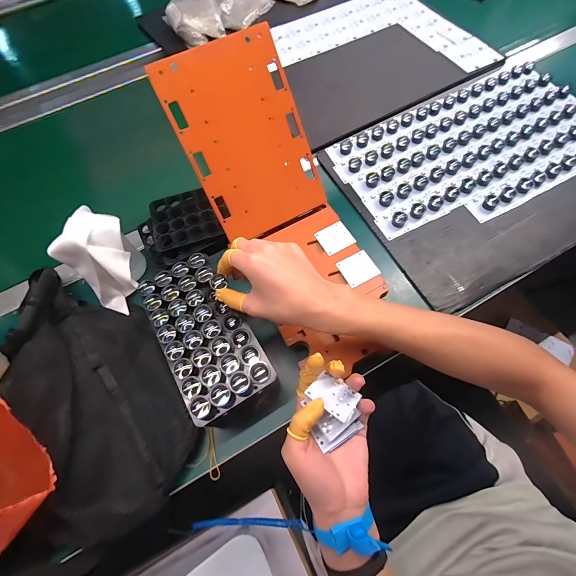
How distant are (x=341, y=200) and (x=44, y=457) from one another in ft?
1.70

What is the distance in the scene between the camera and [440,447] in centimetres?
47.0

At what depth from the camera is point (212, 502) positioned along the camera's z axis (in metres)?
0.70

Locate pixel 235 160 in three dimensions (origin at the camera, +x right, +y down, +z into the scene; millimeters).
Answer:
(-71, -172, 416)

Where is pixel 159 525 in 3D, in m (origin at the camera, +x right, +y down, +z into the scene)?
(-0.258, 0.478, 0.622)

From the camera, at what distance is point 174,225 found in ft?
1.57

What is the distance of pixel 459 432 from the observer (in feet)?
1.56

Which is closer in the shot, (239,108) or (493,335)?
(493,335)

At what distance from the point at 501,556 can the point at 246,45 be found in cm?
69.7

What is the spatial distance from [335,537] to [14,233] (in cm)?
88.2

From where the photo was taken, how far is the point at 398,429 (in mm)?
491

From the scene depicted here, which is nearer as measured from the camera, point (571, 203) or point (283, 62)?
point (571, 203)

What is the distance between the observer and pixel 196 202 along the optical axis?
0.49 meters

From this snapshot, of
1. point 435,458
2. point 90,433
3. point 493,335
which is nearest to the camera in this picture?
point 493,335

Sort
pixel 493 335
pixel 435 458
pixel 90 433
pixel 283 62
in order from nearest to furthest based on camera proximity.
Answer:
1. pixel 493 335
2. pixel 90 433
3. pixel 435 458
4. pixel 283 62

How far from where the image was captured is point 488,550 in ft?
1.26

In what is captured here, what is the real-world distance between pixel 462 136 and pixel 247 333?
511 millimetres

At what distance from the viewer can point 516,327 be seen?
3.080ft

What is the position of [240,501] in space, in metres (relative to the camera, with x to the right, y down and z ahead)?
(-0.110, 0.499, 0.723)

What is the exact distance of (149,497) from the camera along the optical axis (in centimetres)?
34.6

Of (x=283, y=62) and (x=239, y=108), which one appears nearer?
(x=239, y=108)

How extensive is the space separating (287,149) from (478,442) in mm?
525

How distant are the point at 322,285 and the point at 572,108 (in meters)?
0.63
